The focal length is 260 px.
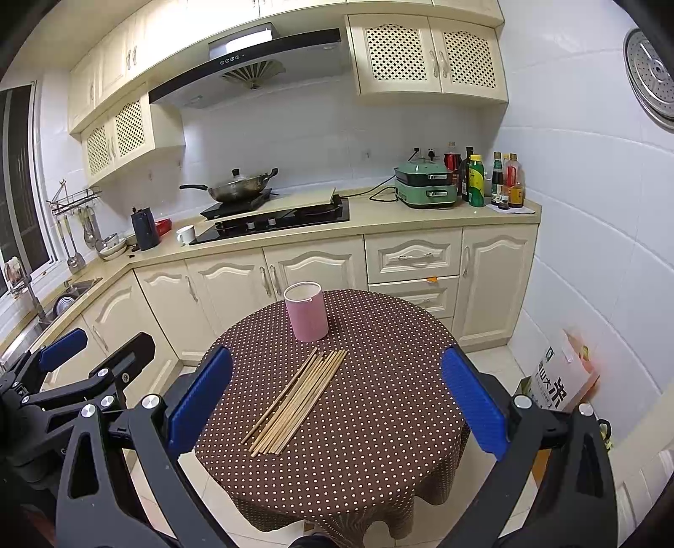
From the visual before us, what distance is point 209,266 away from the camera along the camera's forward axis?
3.438ft

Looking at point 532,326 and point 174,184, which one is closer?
point 532,326

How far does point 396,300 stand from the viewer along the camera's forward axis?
2.119 ft

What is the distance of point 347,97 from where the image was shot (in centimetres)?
117.6

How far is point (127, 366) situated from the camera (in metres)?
0.094

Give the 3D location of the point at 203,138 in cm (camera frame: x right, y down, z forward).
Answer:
(-80.9, -83.4, 127.8)

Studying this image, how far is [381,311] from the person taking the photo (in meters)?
0.614

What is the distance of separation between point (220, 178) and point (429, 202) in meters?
1.207

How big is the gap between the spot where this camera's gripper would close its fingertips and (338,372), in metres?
0.365

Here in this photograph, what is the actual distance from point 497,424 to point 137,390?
1519 millimetres

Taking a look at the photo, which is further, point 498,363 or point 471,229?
point 498,363

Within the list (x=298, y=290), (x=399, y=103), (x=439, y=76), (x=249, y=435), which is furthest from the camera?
(x=399, y=103)

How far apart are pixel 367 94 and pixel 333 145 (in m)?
0.412

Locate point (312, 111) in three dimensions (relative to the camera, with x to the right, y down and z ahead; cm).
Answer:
(-13.0, -89.4, 122.1)

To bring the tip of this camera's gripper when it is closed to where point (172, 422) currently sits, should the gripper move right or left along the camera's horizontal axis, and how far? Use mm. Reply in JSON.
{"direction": "left", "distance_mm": 57}

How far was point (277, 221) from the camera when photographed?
1.115 m

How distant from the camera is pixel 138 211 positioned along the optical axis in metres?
1.136

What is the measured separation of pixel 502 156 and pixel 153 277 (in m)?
1.803

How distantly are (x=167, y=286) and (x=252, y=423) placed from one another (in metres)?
1.034

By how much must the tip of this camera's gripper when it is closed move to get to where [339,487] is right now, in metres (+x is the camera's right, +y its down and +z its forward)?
(0.004, 0.249, 0.133)

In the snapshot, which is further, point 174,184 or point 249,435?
point 174,184

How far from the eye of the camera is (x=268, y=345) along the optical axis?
21.83 inches

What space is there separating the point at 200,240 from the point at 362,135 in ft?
3.309

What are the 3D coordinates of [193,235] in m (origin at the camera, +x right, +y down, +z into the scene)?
(-0.689, -0.190, 1.116)

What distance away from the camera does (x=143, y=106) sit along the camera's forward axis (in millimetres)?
882

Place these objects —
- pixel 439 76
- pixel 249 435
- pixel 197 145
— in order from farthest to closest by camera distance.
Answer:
pixel 197 145 > pixel 439 76 > pixel 249 435

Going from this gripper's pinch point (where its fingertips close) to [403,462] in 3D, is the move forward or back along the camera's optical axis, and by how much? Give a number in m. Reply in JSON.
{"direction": "forward", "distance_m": 0.154}
